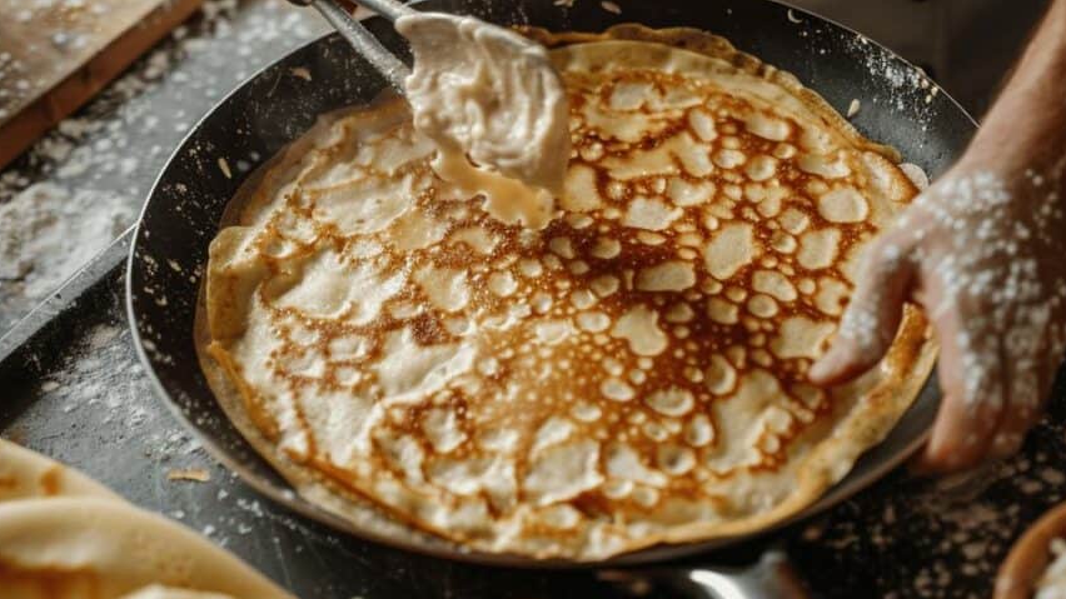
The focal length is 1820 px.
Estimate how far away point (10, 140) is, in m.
0.861
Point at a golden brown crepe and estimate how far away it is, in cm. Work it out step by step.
Pixel: (566, 315)
Edge pixels: (205, 363), (913, 309)
Size in pixels = sqrt((913 - 205)**2 + (363 - 309)**2) = 710 px
True size ~ 28.5 cm
Depth = focal length * true size / size in pixels = 1820 * 28.5 / 710 = 73.1 cm
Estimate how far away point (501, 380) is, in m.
0.702
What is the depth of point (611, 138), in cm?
80.8
